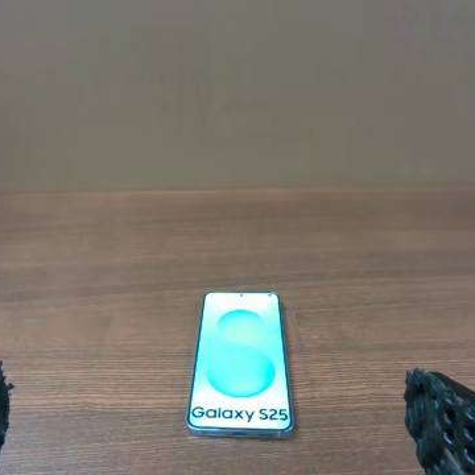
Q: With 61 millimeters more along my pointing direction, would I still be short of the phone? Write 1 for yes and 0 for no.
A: 1
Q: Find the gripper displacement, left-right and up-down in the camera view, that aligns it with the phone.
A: Shift it 17 millimeters right and 155 millimeters down.
